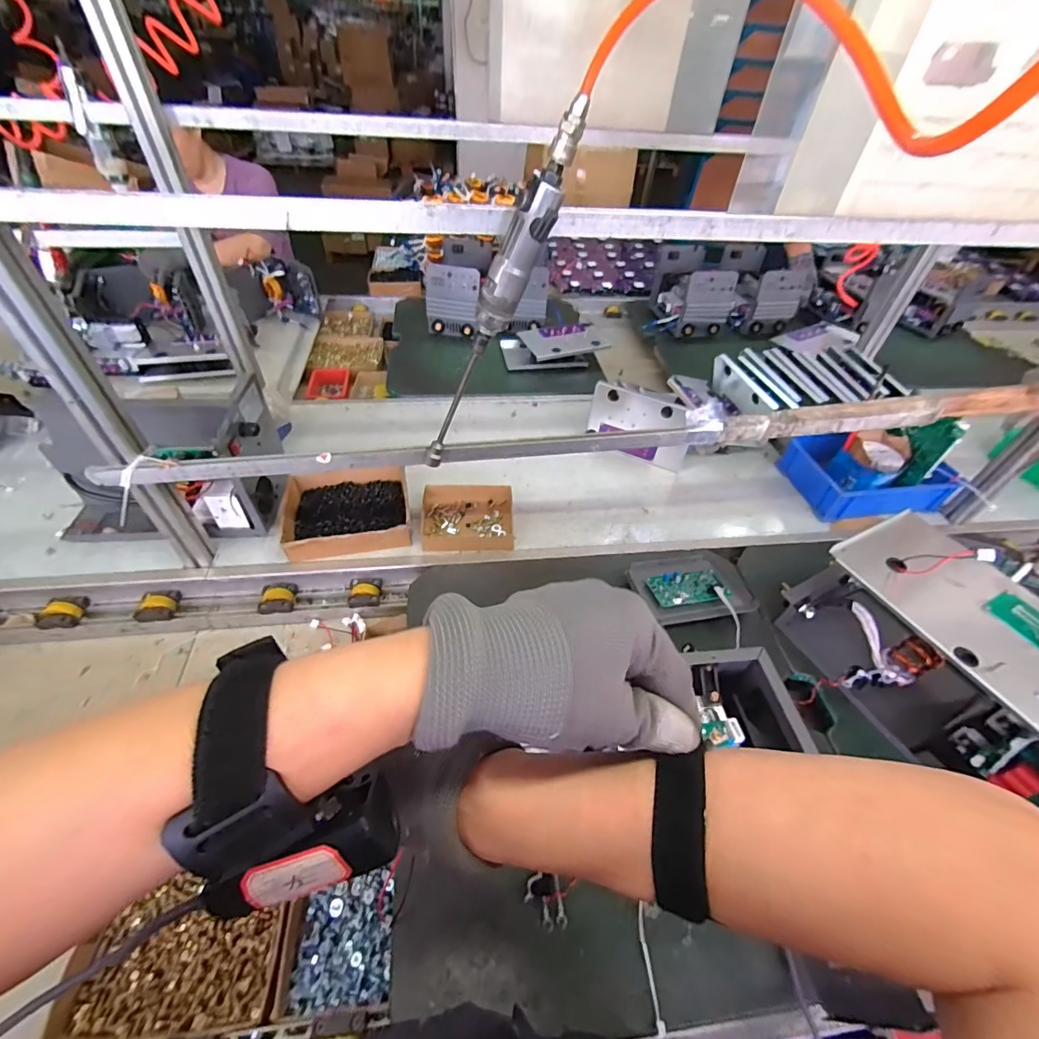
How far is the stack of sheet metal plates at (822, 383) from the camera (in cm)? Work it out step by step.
Opposite edges: (711, 387), (879, 367)
Physical span: about 43.1 cm
Span in pixels = sqrt((879 - 711)^2 + (387 - 367)^2) = 169 px
Focal length: about 470 px
Distance = focal length * physical span / span in pixels = 470 * 43.1 / 169 = 119.9 cm
